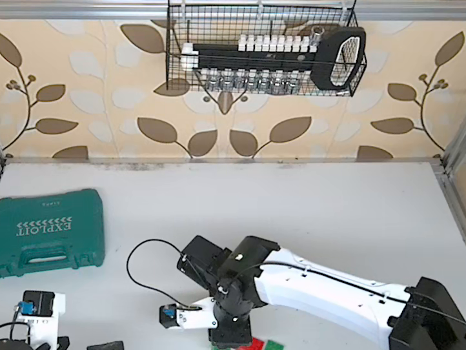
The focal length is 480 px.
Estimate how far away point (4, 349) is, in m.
0.489
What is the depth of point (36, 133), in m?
1.202
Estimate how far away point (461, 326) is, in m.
0.521
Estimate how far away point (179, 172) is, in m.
1.222
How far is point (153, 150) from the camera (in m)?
1.243
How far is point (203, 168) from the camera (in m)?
1.224
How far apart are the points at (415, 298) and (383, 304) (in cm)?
3.7
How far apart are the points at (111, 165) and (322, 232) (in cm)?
55.2
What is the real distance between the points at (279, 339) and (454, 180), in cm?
69.8
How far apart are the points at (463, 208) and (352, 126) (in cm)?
34.6
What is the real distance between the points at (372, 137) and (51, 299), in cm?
91.8
